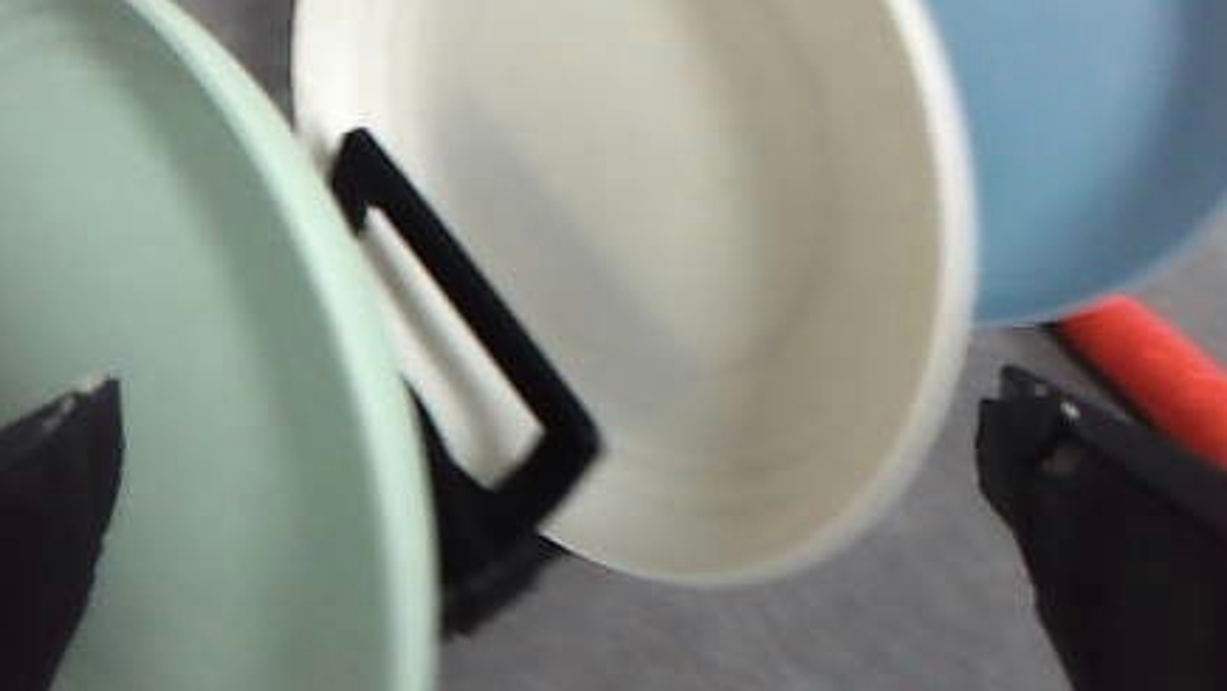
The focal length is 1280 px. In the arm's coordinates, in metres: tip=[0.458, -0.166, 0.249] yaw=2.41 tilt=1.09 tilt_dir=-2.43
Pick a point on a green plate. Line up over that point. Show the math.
Green plate: pixel (35, 190)
Where the gripper would land: (438, 672)
Error right in the image ≈ -0.085 m
Error up in the image ≈ 0.102 m
Image right, in the arm's axes = (cos(yaw), sin(yaw)) = (cos(2.41), sin(2.41)) = (-0.744, 0.668)
Image up, in the arm's axes = (-sin(yaw), cos(yaw)) = (-0.668, -0.744)
Move = error right × image right + error up × image up = -0.085 × (-0.744, 0.668) + 0.102 × (-0.668, -0.744) = (-0.005, -0.133) m
New position = tip + move = (0.458, -0.166) + (-0.005, -0.133) = (0.453, -0.299) m
Length of the move = √((-0.005)² + (-0.133)²) = 0.133 m
Already lined up (within 0.02 m)? 0.133 ≥ 0.02, so no
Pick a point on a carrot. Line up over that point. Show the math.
Carrot: pixel (1169, 379)
Where the gripper would land: (438, 672)
Error right in the image ≈ 0.265 m
Error up in the image ≈ 0.164 m
Image right, in the arm's axes = (cos(yaw), sin(yaw)) = (cos(2.41), sin(2.41)) = (-0.744, 0.668)
Image up, in the arm's axes = (-sin(yaw), cos(yaw)) = (-0.668, -0.744)
Move = error right × image right + error up × image up = 0.265 × (-0.744, 0.668) + 0.164 × (-0.668, -0.744) = (-0.307, 0.055) m
New position = tip + move = (0.458, -0.166) + (-0.307, 0.055) = (0.151, -0.111) m
Length of the move = √((-0.307)² + 0.055²) = 0.312 m
Already lined up (within 0.02 m)? 0.312 ≥ 0.02, so no
